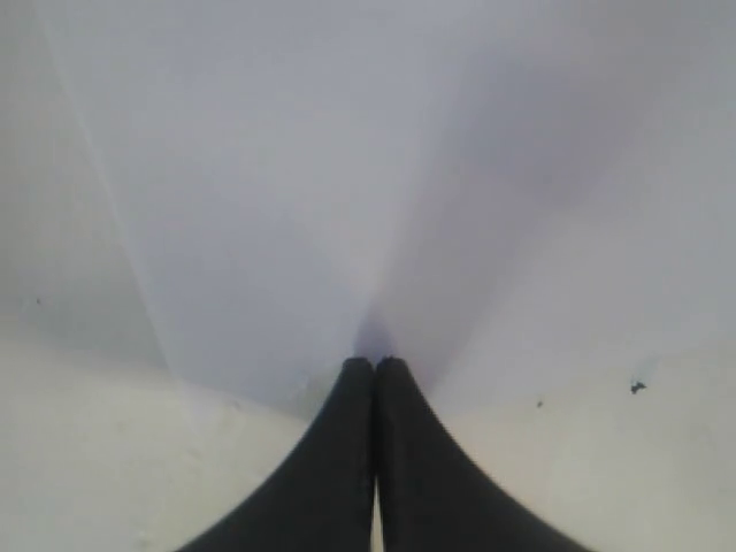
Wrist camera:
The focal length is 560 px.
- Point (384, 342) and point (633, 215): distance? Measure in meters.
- 0.060 m
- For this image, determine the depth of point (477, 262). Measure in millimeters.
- 120 mm
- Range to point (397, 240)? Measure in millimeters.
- 118 mm
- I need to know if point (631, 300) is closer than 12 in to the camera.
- yes
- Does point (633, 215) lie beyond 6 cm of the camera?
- yes
